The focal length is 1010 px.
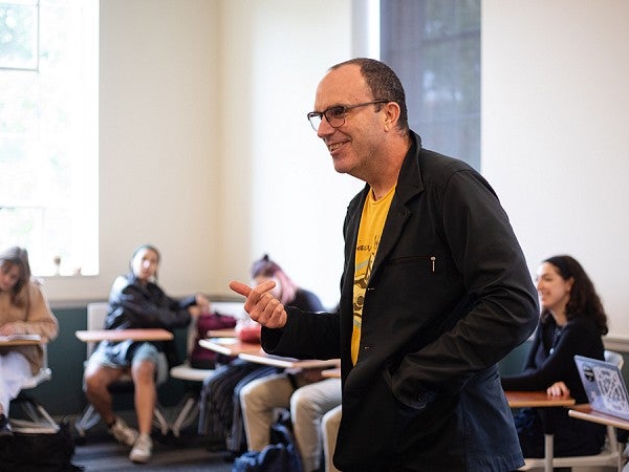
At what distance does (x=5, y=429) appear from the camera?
238 inches

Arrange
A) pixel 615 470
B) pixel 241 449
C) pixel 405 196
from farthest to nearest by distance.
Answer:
pixel 241 449, pixel 615 470, pixel 405 196

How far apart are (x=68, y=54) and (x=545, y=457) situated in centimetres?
519

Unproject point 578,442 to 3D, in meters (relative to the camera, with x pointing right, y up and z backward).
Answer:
(1.09, -0.86, -4.18)

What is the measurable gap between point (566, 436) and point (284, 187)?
351cm

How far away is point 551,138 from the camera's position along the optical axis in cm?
487

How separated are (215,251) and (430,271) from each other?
249 inches

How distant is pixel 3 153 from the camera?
763 cm

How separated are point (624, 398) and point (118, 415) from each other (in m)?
4.89

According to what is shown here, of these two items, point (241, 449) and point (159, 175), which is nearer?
point (241, 449)

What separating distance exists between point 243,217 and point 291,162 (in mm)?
913

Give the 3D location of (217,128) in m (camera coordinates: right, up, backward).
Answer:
(-0.78, 0.87, -8.18)

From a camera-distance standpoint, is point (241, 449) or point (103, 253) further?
point (103, 253)

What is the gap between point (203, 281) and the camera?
8.12 metres

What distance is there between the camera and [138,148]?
25.8 feet

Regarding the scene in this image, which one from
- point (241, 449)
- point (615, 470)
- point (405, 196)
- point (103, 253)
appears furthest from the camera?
point (103, 253)

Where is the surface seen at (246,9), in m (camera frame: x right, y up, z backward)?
(-0.52, 1.73, -7.76)

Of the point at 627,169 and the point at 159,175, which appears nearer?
the point at 627,169

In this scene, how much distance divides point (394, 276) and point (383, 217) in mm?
165

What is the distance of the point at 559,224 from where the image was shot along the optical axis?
4.84 m

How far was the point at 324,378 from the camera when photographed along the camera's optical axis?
224 inches

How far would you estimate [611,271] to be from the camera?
14.9 ft

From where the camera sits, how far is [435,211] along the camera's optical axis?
1.95 m
